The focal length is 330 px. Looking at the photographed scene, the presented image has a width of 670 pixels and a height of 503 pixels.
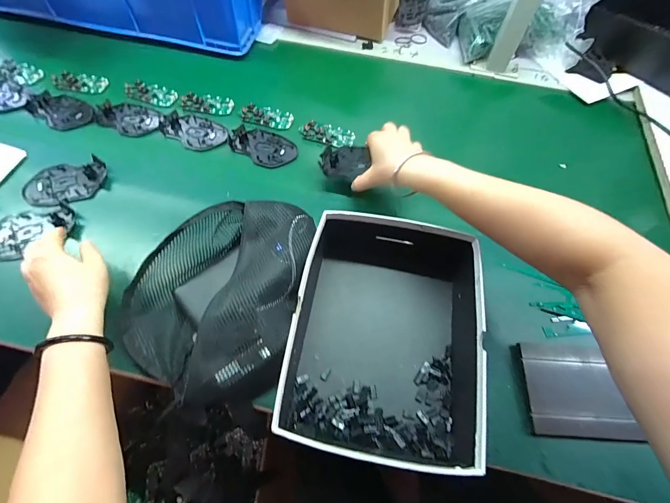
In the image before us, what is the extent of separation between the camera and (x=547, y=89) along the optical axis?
0.706 meters

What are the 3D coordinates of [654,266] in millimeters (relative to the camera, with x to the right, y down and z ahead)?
(246, 11, 257)

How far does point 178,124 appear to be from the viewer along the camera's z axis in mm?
587

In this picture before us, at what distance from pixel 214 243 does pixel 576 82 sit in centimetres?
78.8

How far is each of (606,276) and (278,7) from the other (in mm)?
844

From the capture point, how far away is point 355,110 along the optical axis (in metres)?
0.830

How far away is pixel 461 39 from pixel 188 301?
75.8 cm

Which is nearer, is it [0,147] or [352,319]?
[352,319]

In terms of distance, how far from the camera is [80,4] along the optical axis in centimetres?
65.2

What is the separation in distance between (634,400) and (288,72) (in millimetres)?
784

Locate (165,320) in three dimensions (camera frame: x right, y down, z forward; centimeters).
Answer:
(-20.9, 8.5, 41.2)

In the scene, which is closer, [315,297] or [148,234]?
[315,297]

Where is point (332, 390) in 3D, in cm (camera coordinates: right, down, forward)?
(-0.3, 16.1, 38.8)

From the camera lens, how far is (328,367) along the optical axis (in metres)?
0.402

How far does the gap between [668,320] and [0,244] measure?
2.401ft

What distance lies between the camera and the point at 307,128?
58.7 cm

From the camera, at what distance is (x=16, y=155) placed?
0.524 meters

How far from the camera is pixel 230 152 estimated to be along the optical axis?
0.568 metres

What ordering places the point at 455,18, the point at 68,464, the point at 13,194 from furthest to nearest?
the point at 455,18, the point at 13,194, the point at 68,464

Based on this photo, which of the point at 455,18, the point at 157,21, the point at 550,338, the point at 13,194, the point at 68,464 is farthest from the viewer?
the point at 455,18

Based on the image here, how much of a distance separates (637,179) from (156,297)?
32.59 inches

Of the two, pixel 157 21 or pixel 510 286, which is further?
pixel 157 21

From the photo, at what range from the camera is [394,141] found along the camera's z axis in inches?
17.69
